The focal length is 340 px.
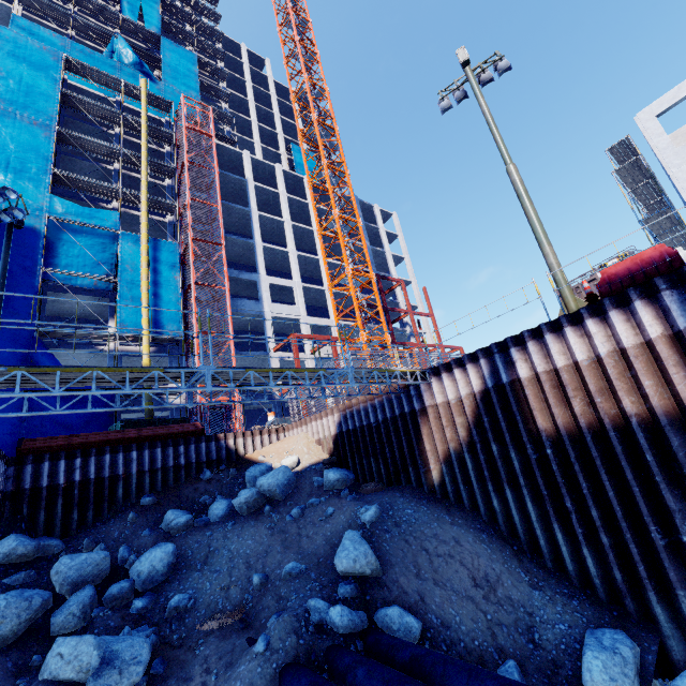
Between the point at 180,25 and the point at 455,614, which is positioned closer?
the point at 455,614

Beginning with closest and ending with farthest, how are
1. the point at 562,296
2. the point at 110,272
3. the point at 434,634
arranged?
the point at 434,634 → the point at 562,296 → the point at 110,272

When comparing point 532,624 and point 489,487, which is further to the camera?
point 489,487

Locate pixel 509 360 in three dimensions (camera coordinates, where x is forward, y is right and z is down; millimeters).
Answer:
(10133, 4924, 522)

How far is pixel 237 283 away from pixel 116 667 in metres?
29.8

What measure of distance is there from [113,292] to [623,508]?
28.6 metres

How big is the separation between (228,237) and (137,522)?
26.1m

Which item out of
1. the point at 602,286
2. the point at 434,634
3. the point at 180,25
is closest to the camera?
the point at 434,634

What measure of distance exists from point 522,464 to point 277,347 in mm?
23578

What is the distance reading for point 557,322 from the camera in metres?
9.13

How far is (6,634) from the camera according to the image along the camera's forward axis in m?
8.11

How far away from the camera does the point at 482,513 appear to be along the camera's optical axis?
1039 cm

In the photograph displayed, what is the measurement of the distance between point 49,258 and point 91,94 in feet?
61.5

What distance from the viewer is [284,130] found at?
54.1 meters

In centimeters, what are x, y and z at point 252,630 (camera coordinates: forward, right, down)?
(853, -225, 716)

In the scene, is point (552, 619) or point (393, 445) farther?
point (393, 445)

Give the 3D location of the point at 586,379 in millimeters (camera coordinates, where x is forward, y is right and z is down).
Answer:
(8469, 6021, 913)

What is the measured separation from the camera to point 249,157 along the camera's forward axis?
38.3 metres

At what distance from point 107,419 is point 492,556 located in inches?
831

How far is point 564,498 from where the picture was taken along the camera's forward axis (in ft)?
28.6

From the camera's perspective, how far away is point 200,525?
44.7 ft

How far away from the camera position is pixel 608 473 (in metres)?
8.08

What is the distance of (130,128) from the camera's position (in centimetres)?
3006
